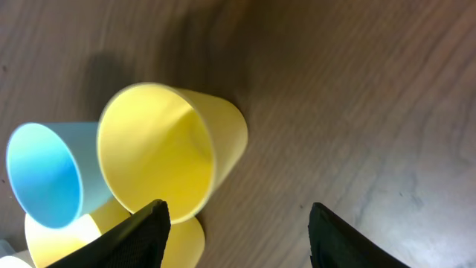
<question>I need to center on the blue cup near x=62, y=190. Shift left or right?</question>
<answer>left</answer>
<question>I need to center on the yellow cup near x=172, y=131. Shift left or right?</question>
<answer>left</answer>
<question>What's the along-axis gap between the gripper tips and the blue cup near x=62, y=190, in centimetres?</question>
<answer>7.9 centimetres</answer>
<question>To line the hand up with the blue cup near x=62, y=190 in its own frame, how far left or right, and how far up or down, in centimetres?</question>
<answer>left 13.7 centimetres and down 4.8 centimetres</answer>
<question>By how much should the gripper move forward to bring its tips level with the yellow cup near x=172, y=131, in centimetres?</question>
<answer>9.9 centimetres</answer>
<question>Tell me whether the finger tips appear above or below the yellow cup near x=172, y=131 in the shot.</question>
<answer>below</answer>
